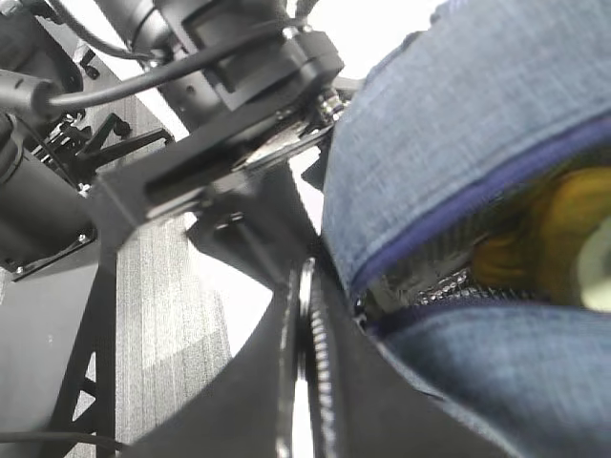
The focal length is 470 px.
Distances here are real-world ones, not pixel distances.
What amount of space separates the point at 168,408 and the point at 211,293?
12.86 inches

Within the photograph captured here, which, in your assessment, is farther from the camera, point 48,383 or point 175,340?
point 175,340

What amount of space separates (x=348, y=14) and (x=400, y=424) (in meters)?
0.560

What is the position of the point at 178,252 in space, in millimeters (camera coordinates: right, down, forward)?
(-435, 136, 1573)

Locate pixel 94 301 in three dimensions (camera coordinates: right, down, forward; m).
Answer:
(-0.196, 0.083, 0.434)

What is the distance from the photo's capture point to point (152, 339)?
4.619 feet

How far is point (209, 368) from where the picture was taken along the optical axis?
125.0 centimetres

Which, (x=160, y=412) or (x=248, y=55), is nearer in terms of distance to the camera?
(x=248, y=55)

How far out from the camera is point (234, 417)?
0.065 meters

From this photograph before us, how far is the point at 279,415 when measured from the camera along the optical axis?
6.5cm

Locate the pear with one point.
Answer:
(535, 239)

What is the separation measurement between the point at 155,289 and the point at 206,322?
279 mm

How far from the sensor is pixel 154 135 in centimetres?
194.5

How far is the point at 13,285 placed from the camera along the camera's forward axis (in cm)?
47.4

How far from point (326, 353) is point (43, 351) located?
43.3cm

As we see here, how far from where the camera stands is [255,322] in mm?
363

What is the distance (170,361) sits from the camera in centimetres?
132.7

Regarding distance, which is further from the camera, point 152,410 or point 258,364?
point 152,410
